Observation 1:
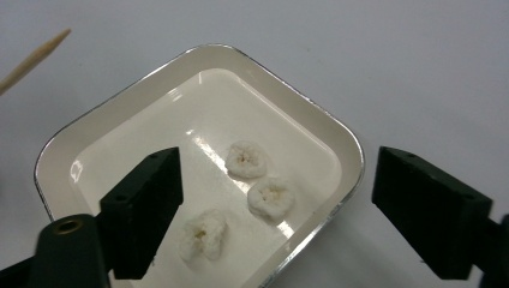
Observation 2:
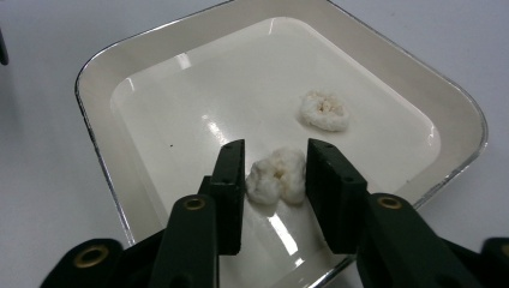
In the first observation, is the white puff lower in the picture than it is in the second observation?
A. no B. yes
B. yes
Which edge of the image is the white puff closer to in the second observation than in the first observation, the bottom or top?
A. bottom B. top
B. top
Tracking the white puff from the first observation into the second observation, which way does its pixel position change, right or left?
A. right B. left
A. right
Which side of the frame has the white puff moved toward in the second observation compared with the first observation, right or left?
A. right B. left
A. right
